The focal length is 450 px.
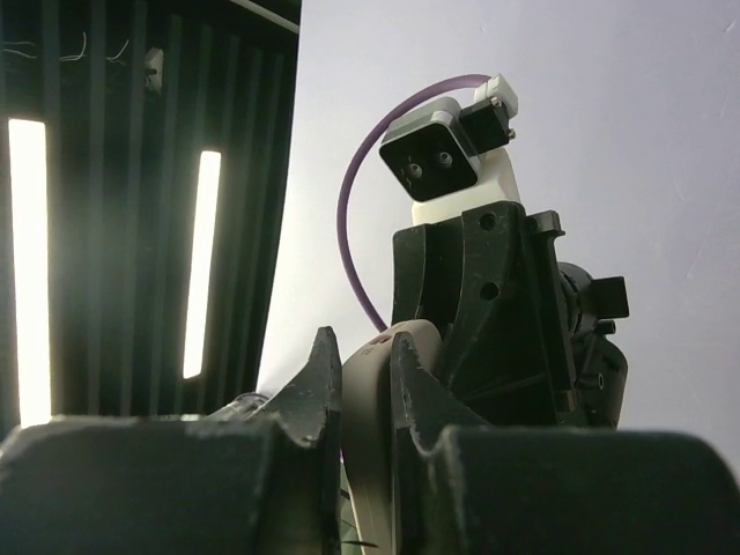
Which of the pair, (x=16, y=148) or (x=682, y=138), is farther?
(x=16, y=148)

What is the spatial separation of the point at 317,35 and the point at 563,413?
83.8 cm

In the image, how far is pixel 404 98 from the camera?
2.521 ft

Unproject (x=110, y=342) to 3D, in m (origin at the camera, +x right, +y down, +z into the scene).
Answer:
(-1.183, 0.271, 2.011)

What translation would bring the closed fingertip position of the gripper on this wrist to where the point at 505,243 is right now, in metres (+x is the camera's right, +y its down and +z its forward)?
(0.056, -0.035, 0.038)

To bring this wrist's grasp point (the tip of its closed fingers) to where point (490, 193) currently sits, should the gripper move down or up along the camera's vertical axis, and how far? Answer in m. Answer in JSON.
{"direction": "up", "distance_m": 0.063}

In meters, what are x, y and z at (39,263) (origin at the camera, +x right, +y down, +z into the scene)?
(-1.237, -0.071, 1.655)

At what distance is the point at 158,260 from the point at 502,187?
217.9cm

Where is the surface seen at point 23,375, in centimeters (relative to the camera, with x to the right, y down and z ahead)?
(-132.6, 35.1, 169.2)

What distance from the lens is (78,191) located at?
5.732ft

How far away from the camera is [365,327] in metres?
0.897

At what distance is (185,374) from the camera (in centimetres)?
241.1

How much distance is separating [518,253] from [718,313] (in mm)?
572

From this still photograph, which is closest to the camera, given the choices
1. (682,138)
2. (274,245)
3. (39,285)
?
(682,138)

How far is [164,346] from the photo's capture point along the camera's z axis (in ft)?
7.405

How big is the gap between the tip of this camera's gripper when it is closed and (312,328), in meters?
0.832

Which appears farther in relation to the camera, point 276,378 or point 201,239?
point 201,239

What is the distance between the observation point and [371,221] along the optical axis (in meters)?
0.844

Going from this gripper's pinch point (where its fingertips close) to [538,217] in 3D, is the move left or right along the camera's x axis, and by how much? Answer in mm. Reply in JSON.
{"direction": "right", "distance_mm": 75}

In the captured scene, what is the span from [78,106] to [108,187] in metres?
0.318

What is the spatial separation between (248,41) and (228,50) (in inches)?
5.67

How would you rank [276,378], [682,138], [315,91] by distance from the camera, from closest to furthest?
[682,138], [315,91], [276,378]

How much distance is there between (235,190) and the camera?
94.74 inches

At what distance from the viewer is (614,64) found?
0.607m

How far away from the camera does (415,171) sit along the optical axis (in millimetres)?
231

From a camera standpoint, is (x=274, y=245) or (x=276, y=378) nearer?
(x=276, y=378)

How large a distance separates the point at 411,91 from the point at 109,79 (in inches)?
60.46
